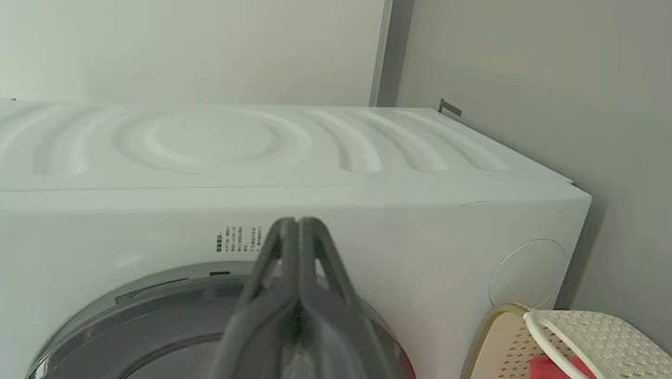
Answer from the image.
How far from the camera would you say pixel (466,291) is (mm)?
450 millimeters

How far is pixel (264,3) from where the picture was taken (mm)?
744 millimeters

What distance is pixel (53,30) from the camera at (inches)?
26.0 inches

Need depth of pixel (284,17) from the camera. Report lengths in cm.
76.5 centimeters

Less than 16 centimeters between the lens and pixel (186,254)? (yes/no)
no

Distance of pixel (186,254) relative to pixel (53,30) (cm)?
55.4 centimeters

